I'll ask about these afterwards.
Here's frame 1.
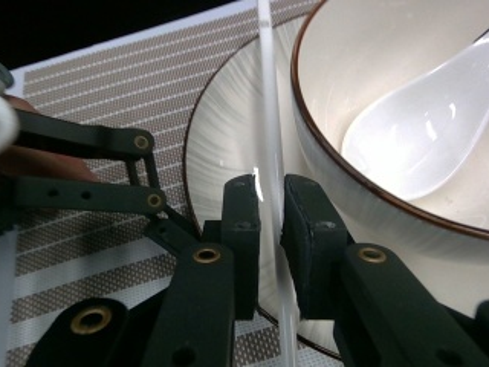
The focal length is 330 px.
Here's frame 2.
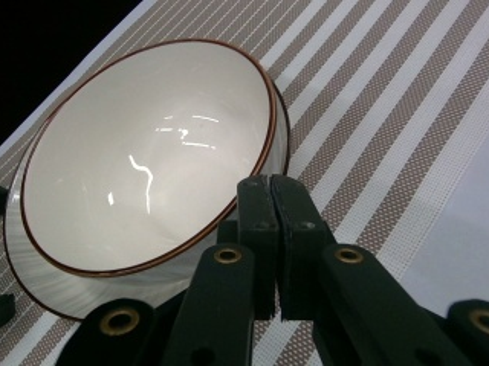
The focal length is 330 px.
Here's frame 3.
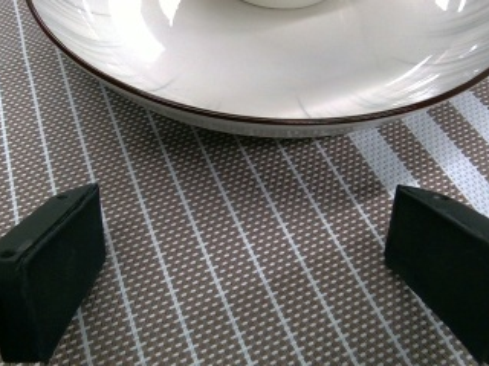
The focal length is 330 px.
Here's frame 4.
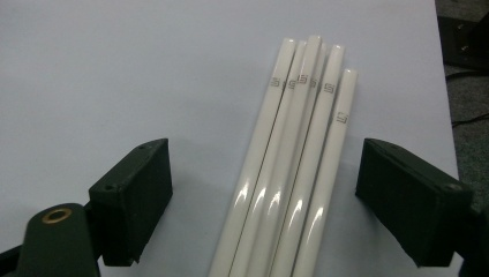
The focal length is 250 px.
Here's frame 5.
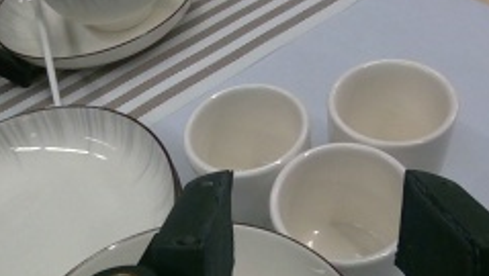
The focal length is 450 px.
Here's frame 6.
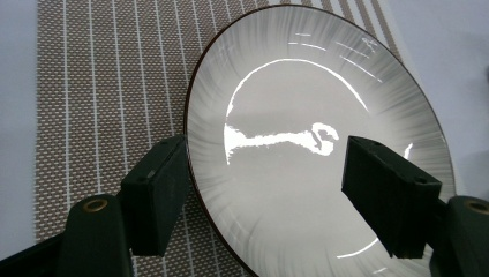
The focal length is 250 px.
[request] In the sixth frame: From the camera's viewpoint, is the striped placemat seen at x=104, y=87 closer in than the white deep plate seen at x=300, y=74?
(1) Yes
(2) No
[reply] (1) Yes
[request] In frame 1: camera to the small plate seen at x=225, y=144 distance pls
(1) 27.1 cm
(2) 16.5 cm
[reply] (2) 16.5 cm
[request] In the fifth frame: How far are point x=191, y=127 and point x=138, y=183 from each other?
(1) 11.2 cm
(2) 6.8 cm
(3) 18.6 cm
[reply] (2) 6.8 cm
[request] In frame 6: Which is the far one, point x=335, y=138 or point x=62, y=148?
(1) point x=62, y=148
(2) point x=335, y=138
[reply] (2) point x=335, y=138
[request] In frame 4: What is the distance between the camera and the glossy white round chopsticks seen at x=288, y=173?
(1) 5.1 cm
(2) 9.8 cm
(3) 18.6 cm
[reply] (2) 9.8 cm
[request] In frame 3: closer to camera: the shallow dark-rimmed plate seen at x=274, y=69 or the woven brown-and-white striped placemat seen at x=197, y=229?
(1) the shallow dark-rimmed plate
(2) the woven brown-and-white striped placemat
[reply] (2) the woven brown-and-white striped placemat
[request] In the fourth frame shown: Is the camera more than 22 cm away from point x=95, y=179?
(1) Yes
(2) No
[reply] (2) No
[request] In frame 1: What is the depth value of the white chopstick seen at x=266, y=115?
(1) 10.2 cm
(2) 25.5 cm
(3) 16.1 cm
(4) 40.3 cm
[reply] (3) 16.1 cm
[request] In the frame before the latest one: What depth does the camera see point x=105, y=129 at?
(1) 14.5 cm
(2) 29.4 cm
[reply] (2) 29.4 cm
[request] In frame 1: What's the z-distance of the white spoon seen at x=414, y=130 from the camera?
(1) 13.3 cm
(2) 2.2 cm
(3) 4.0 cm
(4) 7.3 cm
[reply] (1) 13.3 cm
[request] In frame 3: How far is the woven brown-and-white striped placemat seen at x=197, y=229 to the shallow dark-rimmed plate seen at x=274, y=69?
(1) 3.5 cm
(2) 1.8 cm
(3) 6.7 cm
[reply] (3) 6.7 cm
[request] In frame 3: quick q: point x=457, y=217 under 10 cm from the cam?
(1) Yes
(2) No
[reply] (1) Yes
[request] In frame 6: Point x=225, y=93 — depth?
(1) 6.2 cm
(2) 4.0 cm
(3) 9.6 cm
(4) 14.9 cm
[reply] (4) 14.9 cm
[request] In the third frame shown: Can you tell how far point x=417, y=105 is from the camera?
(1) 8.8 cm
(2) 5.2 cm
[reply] (1) 8.8 cm
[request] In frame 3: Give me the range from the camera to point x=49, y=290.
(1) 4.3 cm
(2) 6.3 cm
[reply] (2) 6.3 cm
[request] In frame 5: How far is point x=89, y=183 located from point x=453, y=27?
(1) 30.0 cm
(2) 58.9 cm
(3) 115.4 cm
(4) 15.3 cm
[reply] (1) 30.0 cm
